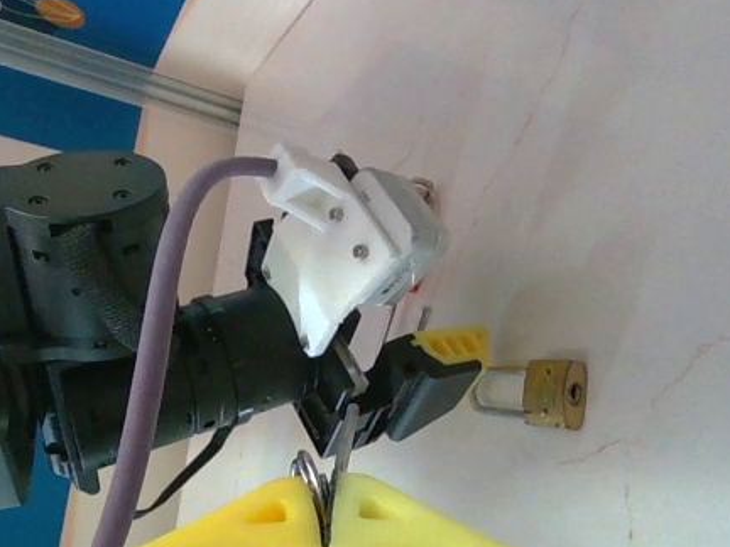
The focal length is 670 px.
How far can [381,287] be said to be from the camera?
0.840ft

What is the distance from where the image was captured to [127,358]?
0.25m

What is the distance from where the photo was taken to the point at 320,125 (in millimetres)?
648

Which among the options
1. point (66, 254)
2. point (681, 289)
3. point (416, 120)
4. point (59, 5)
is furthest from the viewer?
point (59, 5)

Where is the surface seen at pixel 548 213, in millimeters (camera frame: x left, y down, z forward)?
(-91, -30, 340)

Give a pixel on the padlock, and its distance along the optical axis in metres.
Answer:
[556, 394], 0.296 metres

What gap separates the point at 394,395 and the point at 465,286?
4.46 inches

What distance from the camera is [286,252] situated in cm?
28.1

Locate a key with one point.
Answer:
(343, 451)

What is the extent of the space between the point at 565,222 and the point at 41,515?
722 mm

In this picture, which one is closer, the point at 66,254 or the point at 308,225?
the point at 66,254

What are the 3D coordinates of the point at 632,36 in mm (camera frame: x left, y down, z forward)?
(-123, -109, 314)

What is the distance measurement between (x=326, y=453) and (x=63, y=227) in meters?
0.16

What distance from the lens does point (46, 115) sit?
34.03 inches

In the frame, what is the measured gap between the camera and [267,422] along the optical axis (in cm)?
60.8

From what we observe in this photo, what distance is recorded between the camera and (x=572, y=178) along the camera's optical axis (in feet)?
1.08

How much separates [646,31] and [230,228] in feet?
2.06

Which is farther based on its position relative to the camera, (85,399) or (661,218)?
(661,218)

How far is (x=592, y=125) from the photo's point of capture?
12.82 inches
